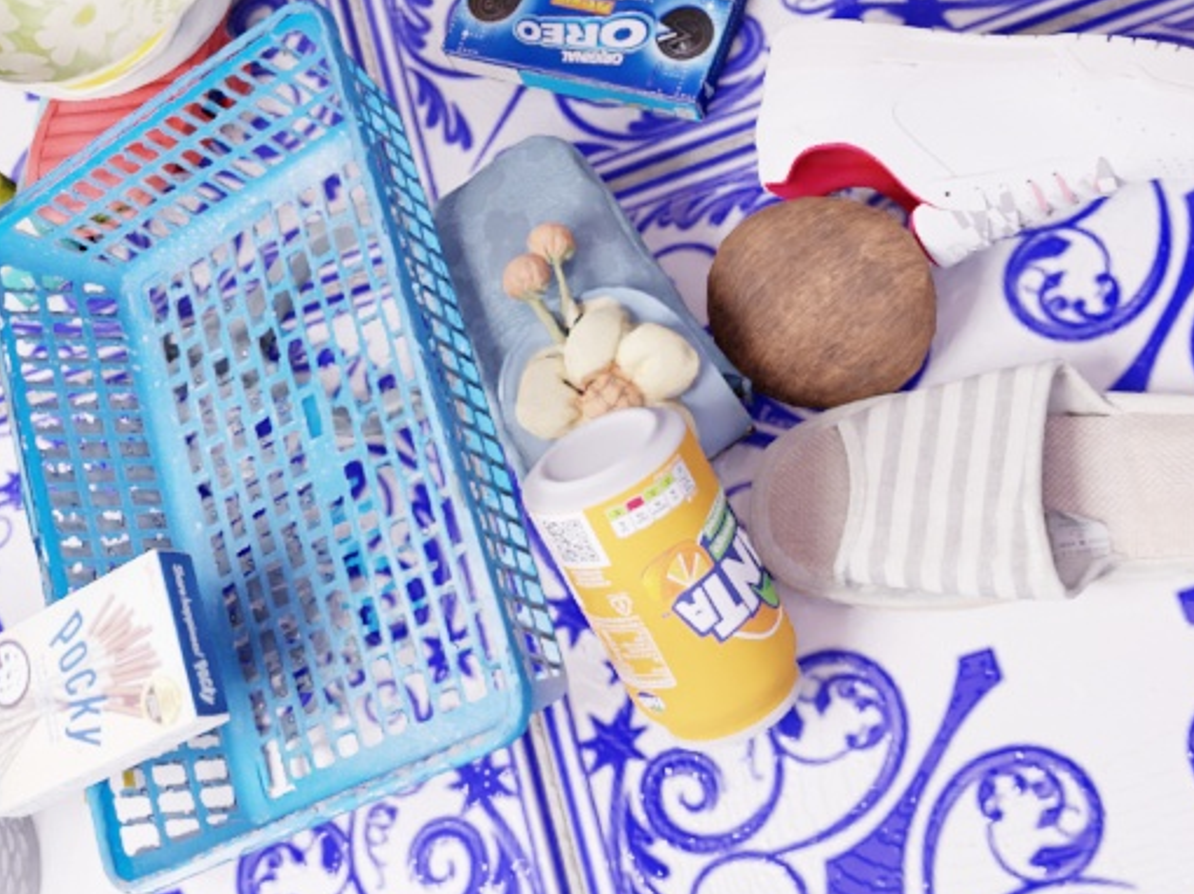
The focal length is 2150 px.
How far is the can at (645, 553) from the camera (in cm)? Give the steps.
Edges: (586, 421), (751, 731)
Actual size ≈ 15.5 cm
Size in the image = √((751 - 586)² + (731 - 421)²) = 351 px
Depth = focal length × actual size / size in the image = 2150 × 15.5 / 351 = 94.9 cm
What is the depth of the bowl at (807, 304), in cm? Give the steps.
Edges: (705, 299), (937, 301)
Actual size ≈ 10.9 cm
Size in the image = √((937 - 705)² + (301 - 299)²) = 232 px
Depth = focal length × actual size / size in the image = 2150 × 10.9 / 232 = 101.0 cm
